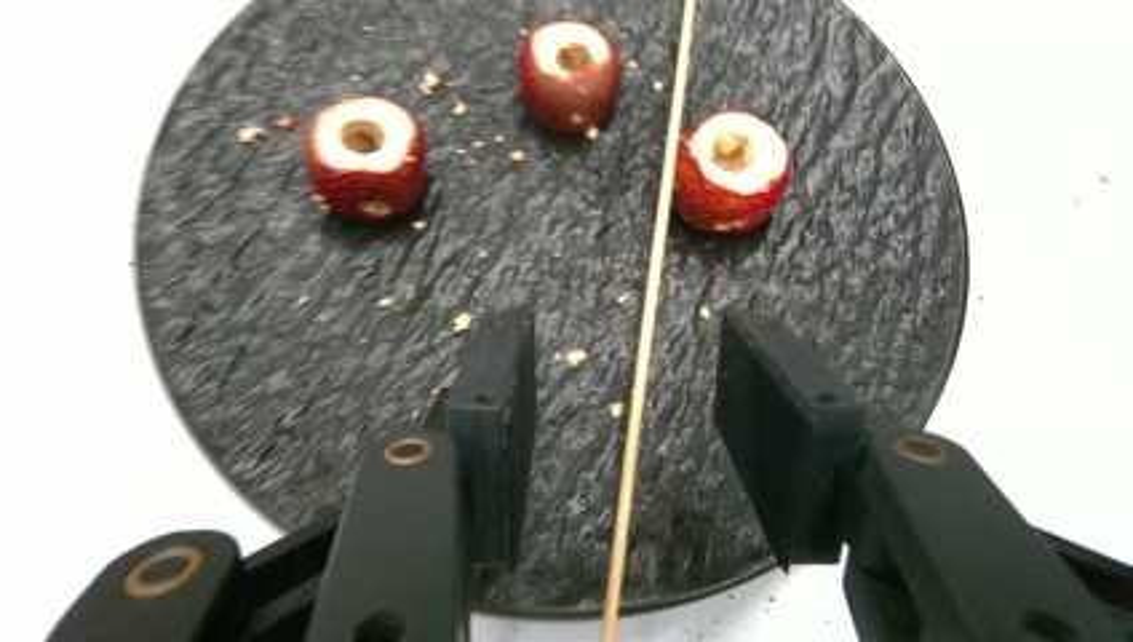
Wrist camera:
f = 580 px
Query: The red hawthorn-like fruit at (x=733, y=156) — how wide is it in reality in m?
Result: 0.028 m
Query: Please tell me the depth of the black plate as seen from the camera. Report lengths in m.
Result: 0.133 m
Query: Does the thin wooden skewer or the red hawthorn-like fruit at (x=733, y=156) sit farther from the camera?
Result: the red hawthorn-like fruit
